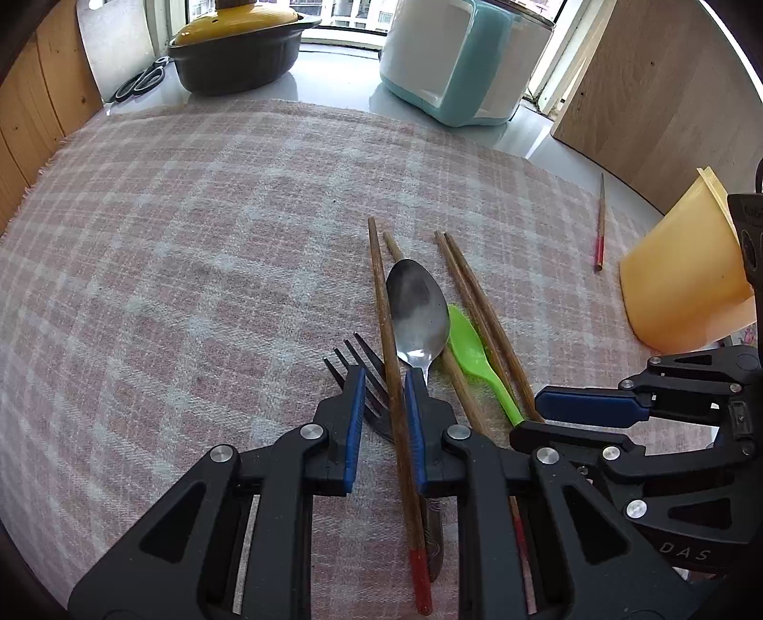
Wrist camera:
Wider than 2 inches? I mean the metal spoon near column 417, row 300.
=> No.
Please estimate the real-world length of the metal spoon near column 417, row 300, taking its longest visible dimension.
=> 2.2 inches.
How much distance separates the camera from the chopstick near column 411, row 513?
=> 4.3 inches.
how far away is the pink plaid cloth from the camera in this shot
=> 5.6 inches.
